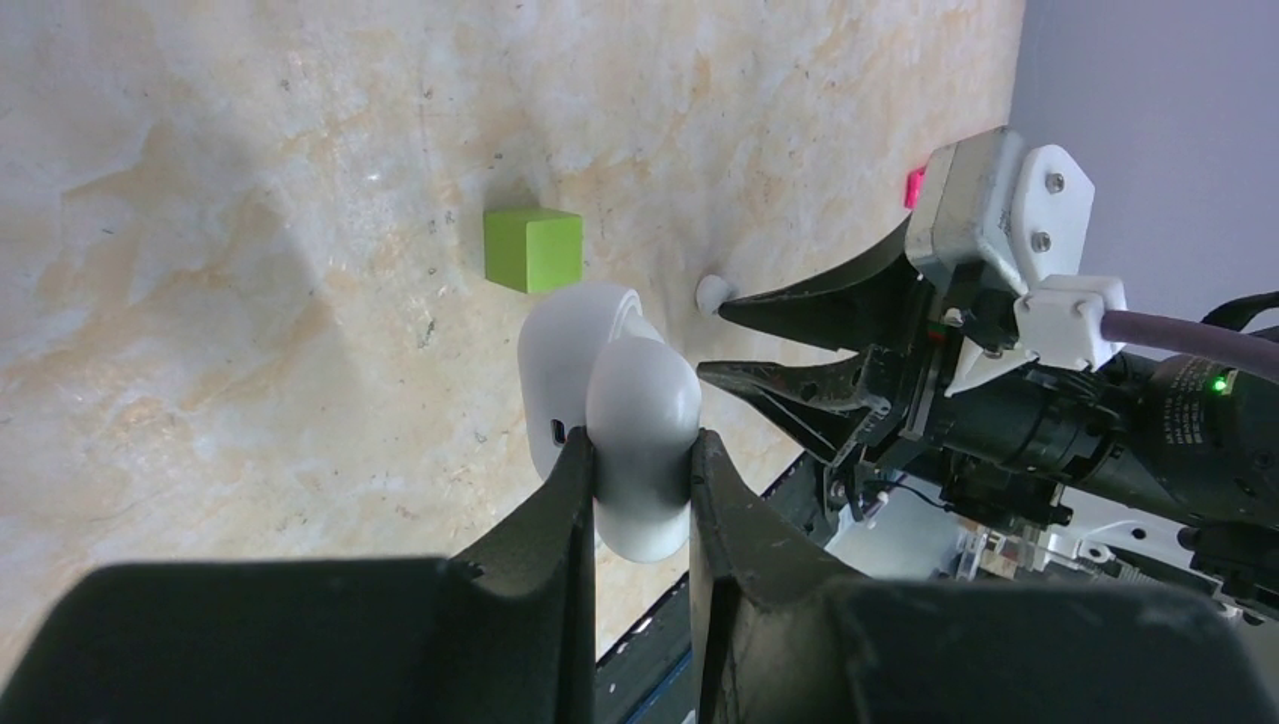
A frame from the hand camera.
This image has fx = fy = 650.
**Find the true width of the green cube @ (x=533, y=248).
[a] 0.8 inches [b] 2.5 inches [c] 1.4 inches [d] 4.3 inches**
c

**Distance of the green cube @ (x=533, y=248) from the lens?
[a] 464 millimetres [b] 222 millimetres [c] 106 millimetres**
b

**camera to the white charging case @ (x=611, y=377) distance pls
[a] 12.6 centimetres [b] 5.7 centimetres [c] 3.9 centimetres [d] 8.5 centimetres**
a

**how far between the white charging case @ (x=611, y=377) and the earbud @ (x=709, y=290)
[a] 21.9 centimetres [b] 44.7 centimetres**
a

